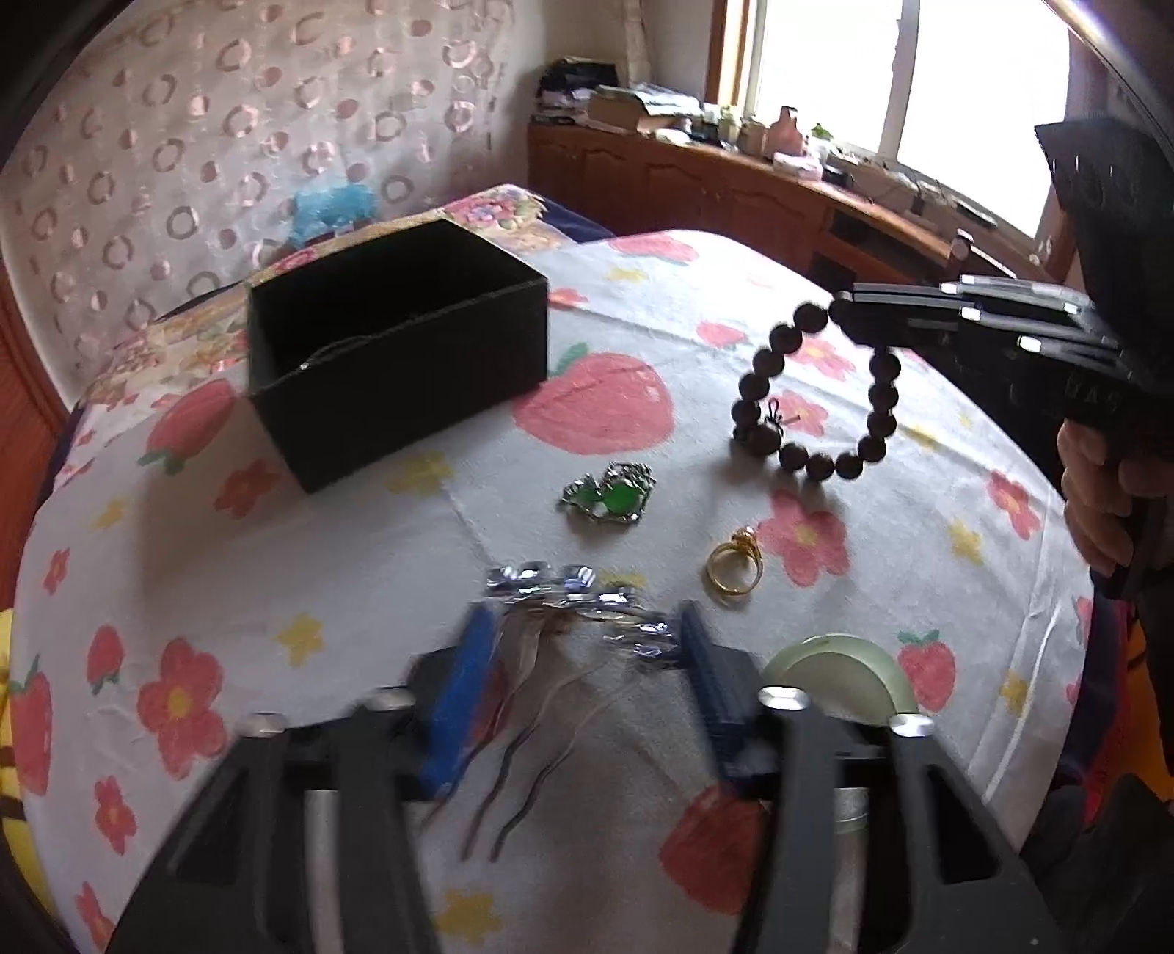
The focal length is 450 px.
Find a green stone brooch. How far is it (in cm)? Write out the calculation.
Location: (610, 496)
Edges: (568, 484), (650, 496)
Apparent size = √((650 − 568)² + (496 − 484)²) = 83 px
Physical size ≈ 3.2 cm
Depth = focal length × physical size / apparent size = 450 × 3.2 / 83 = 17.3 cm
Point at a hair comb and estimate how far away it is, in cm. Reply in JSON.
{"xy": [565, 594], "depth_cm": 13.4}
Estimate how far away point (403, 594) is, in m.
0.14
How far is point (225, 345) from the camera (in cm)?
72.8
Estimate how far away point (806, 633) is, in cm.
14.3
